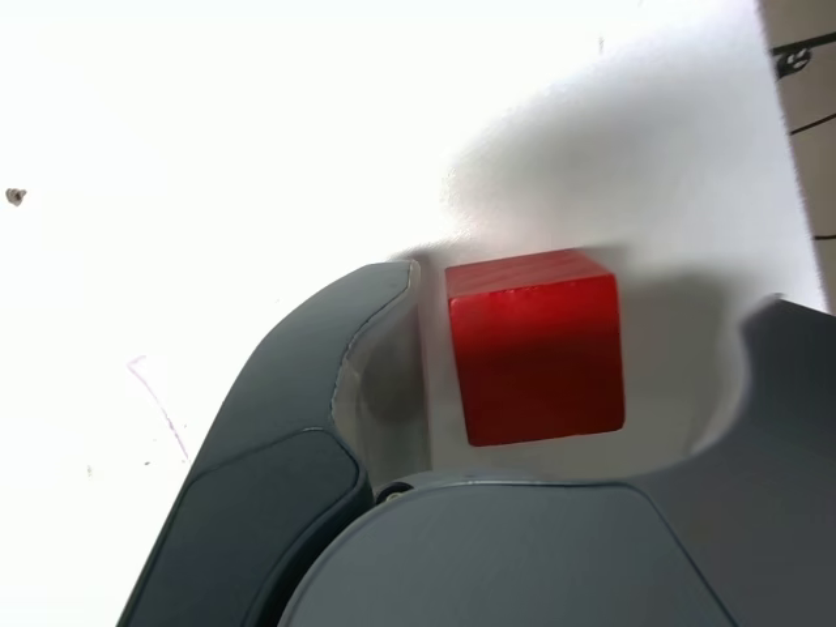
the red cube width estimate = 4 centimetres.
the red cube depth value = 12 centimetres.
